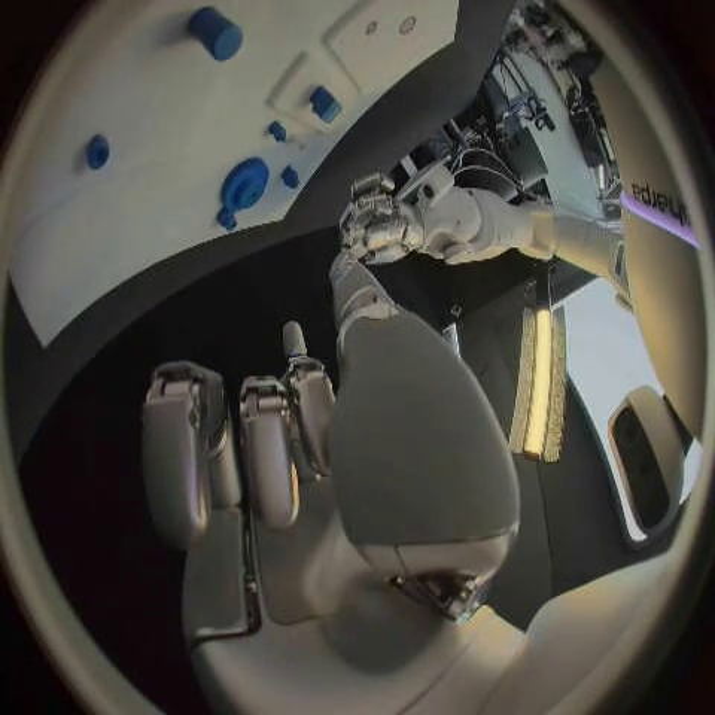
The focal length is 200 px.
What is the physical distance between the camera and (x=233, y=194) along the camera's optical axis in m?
0.17

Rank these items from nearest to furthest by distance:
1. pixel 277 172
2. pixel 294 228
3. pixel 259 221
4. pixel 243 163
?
pixel 243 163 < pixel 277 172 < pixel 259 221 < pixel 294 228

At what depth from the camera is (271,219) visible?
1.032ft

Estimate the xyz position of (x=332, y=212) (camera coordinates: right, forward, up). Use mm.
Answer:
(-59, 563, 361)

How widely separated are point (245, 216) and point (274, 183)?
0.06m

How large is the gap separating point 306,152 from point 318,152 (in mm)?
29

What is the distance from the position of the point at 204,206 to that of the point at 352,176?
1.226 ft

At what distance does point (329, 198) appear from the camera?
0.45 m

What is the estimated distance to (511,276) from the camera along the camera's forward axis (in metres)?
2.01

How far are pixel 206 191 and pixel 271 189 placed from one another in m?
0.12

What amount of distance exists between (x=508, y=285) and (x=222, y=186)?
9.564 feet

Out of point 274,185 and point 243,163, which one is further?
point 274,185

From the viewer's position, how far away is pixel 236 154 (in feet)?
0.46

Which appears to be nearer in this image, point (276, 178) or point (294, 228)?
point (276, 178)

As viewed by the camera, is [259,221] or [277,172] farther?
[259,221]

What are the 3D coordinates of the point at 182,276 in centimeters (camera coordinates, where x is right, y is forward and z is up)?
(-25.2, 22.6, 9.6)

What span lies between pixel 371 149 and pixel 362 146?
49mm

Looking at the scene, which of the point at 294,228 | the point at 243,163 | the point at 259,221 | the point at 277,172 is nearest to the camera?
the point at 243,163

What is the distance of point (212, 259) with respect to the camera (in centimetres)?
27.0

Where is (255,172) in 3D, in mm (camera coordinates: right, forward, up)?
(-105, 169, 162)

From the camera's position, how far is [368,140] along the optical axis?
299 mm

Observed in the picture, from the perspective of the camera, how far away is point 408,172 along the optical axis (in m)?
1.23

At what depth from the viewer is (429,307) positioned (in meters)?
2.40
